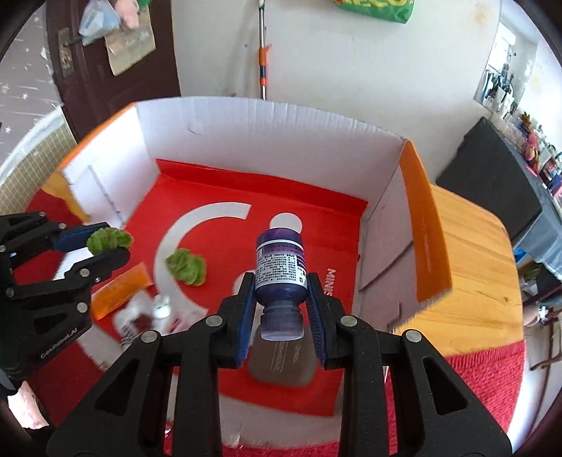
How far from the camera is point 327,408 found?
0.386 feet

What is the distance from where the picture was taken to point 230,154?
0.686ft

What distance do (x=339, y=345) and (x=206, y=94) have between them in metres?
1.514

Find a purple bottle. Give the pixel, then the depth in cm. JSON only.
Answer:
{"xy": [280, 267], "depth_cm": 10.3}

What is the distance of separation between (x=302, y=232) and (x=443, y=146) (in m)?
1.207

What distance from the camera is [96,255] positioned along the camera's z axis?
11.1 cm

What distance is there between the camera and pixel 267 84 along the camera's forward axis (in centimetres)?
102.3

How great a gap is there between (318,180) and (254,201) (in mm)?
73

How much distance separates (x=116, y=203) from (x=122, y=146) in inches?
2.45

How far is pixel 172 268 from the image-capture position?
0.164m

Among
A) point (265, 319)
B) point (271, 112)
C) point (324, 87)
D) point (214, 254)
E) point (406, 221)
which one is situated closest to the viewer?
point (265, 319)

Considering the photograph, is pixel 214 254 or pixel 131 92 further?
pixel 131 92

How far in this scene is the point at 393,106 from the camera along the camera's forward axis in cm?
87.1

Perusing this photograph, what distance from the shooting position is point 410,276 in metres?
0.109

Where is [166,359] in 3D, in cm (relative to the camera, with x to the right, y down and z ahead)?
(-4.2, 5.0, 6.1)

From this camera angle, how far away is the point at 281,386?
12.9 centimetres

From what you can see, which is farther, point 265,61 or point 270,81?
point 270,81

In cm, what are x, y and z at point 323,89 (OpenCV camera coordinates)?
(22.6, -69.4, 94.7)
